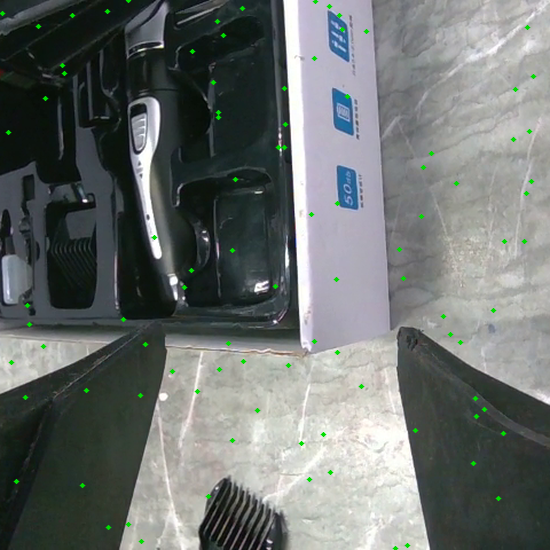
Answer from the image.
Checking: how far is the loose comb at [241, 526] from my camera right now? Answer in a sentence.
It's about 26.4 cm away.
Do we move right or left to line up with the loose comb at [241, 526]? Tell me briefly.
Confirmed: left.
